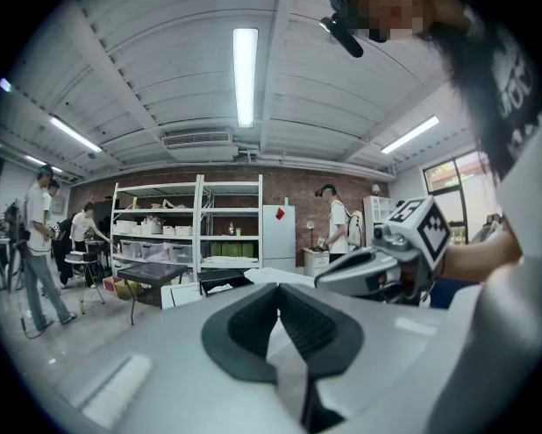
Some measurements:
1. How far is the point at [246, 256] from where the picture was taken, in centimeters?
I'd say 216.3cm.
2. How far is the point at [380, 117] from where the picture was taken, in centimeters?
I'd say 151.2cm.
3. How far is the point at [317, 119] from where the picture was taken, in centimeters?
I'd say 186.4cm.
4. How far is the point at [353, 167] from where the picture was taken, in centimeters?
I'd say 262.3cm.
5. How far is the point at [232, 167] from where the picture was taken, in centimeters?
I'd say 277.7cm.
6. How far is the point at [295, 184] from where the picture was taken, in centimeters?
I'd say 288.6cm.
